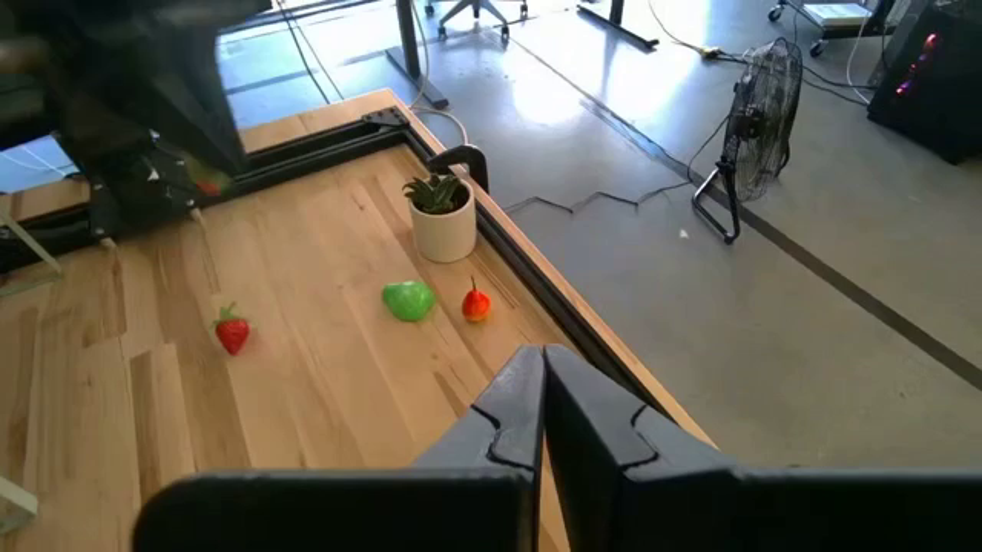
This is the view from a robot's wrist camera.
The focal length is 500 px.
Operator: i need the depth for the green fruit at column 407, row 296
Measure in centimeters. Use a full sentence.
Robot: Relative to the camera, the green fruit at column 407, row 296 sits at a depth of 54.0 centimeters.
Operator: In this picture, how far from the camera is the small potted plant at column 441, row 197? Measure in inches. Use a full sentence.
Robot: The distance from the camera to the small potted plant at column 441, row 197 is 22.2 inches.
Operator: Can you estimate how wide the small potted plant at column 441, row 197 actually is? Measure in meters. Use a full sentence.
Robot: The physical width of the small potted plant at column 441, row 197 comes out to 0.071 meters.
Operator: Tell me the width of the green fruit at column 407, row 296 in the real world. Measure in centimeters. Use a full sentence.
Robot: A grasp on the green fruit at column 407, row 296 requires a jaw opening of about 5.6 centimeters.
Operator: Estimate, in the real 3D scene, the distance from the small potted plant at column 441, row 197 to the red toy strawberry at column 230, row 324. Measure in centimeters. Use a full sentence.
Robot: The distance separating the small potted plant at column 441, row 197 and the red toy strawberry at column 230, row 324 is roughly 25.9 centimeters.
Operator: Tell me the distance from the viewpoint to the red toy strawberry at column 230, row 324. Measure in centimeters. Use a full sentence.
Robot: The range from the camera to the red toy strawberry at column 230, row 324 is 51.1 centimeters.
